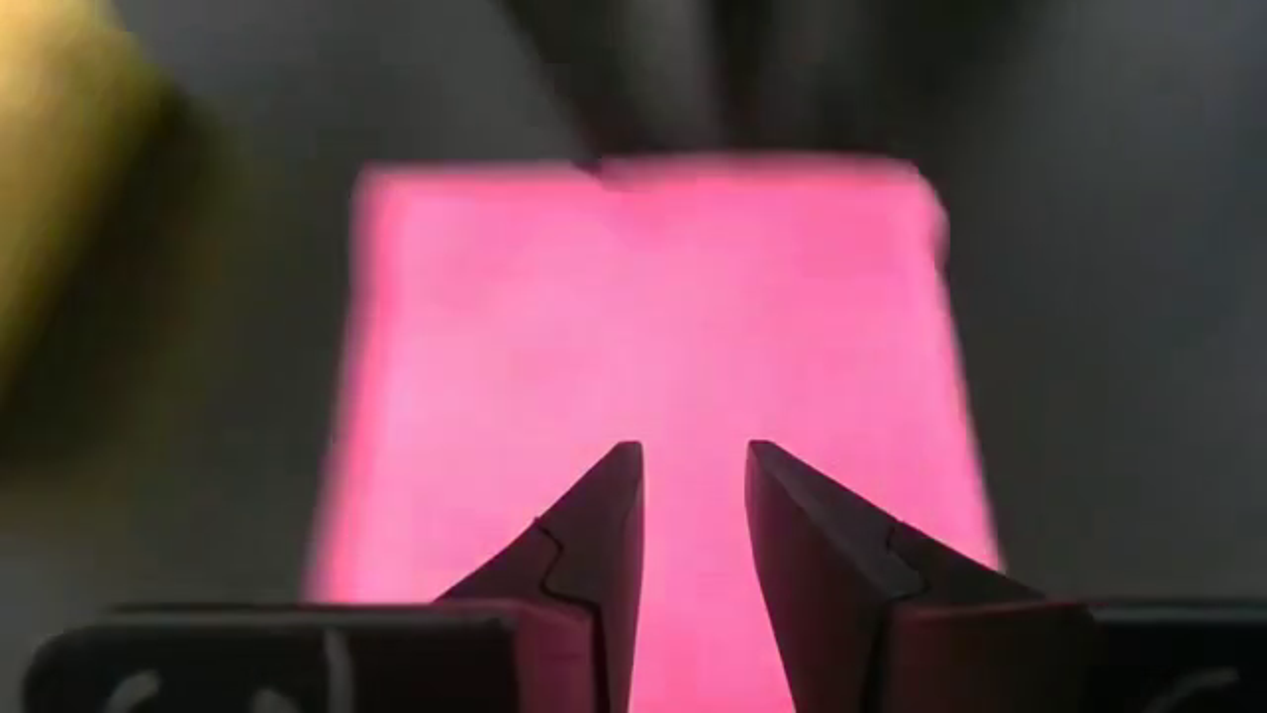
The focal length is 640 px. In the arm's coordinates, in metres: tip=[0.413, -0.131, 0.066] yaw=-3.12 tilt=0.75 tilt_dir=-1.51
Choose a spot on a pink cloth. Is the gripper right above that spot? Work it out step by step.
Pink cloth: pixel (683, 305)
Going straight down, the gripper lands at: (689, 526)
Offset right in the picture ≈ -0.001 m
Offset up in the picture ≈ 0.061 m
Picture right, in the arm's axes = (cos(yaw), sin(yaw)) = (cos(-3.12), sin(-3.12)) = (-1.000, -0.022)
Picture up, in the arm's axes = (-sin(yaw), cos(yaw)) = (0.022, -1.000)
Move = offset right * picture right + offset up * picture up = -0.001 * (-1.000, -0.022) + 0.061 * (0.022, -1.000) = (0.002, -0.061) m
Goal = tip + move = (0.413, -0.131) + (0.002, -0.061) = (0.415, -0.192) m
Distance to move = sqrt(0.002^2 + (-0.061)^2) = 0.061 m
Lined up (within 0.02 m)? 0.061 >= 0.02, so no
